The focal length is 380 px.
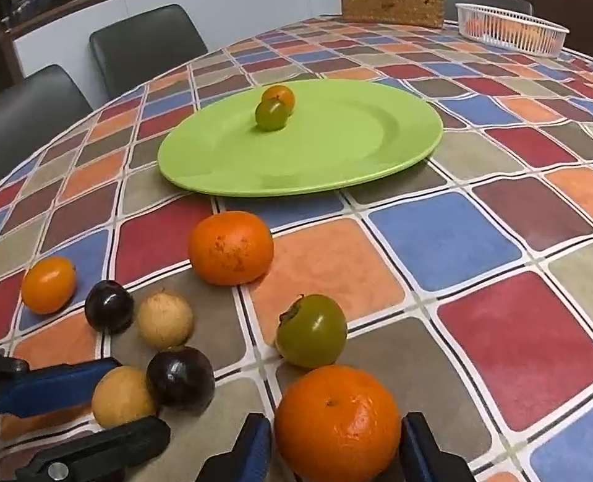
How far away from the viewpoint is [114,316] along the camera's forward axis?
0.165 m

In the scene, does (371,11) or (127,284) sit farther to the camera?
(371,11)

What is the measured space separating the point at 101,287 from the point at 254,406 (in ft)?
0.320

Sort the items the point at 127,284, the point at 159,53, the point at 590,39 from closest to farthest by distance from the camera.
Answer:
1. the point at 127,284
2. the point at 159,53
3. the point at 590,39

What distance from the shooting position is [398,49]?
0.568 m

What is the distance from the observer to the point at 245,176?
25.1 cm

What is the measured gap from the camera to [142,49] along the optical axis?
990 millimetres

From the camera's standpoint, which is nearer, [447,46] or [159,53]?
[447,46]

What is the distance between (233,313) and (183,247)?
6.5cm

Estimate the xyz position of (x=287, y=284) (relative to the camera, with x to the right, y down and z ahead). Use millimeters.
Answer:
(-4, 21, 183)

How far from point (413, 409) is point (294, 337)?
52 mm

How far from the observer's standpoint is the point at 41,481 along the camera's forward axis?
76 millimetres

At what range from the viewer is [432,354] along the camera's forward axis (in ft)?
0.469

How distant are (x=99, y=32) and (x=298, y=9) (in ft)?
3.785

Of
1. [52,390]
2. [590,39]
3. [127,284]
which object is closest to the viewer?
[52,390]

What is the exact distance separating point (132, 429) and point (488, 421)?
0.430 ft

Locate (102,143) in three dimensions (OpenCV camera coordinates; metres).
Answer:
(-0.226, -0.124, 0.399)

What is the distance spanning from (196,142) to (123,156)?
98 mm

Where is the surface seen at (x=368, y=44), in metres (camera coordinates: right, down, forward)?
(0.117, -0.359, 0.612)

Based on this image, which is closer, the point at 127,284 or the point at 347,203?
the point at 127,284

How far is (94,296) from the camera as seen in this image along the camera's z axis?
0.553ft

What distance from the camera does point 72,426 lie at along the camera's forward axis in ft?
0.448

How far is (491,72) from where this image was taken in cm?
46.3
